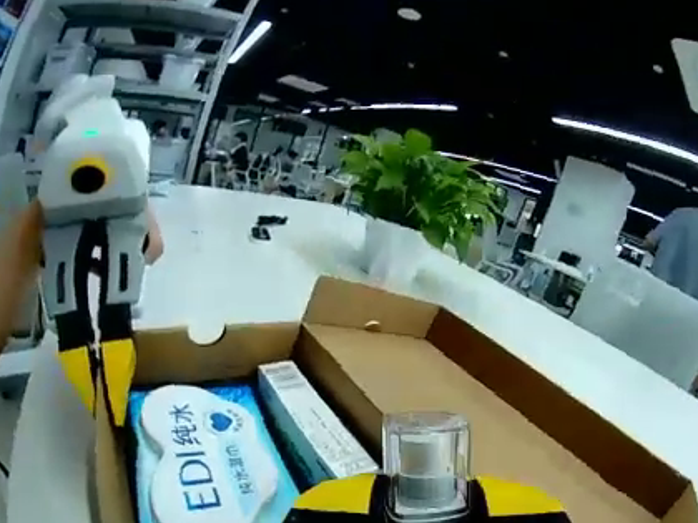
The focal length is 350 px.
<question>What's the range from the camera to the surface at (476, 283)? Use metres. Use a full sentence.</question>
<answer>The camera sees the surface at (476, 283) at a depth of 1.045 meters.</answer>
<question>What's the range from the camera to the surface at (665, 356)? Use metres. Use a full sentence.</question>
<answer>The camera sees the surface at (665, 356) at a depth of 0.667 meters.</answer>
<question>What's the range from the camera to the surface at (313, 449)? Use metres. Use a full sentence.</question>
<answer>The camera sees the surface at (313, 449) at a depth of 0.177 meters.</answer>
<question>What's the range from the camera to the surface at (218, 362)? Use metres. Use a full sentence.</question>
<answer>The camera sees the surface at (218, 362) at a depth of 0.235 meters.</answer>
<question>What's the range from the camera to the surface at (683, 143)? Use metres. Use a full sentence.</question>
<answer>The camera sees the surface at (683, 143) at a depth of 2.115 meters.</answer>
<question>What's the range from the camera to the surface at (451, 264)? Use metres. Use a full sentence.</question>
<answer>The camera sees the surface at (451, 264) at a depth of 1.219 meters.</answer>
